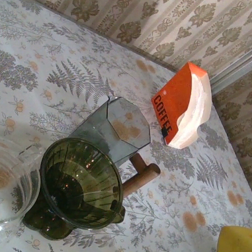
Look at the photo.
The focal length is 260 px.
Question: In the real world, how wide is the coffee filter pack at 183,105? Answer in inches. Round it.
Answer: 5 inches

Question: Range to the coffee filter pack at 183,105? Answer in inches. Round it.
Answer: 21 inches

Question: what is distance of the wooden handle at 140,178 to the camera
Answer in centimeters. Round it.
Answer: 36 centimeters

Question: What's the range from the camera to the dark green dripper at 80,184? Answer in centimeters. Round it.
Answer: 33 centimeters

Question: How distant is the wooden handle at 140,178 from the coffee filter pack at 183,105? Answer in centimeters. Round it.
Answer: 24 centimeters

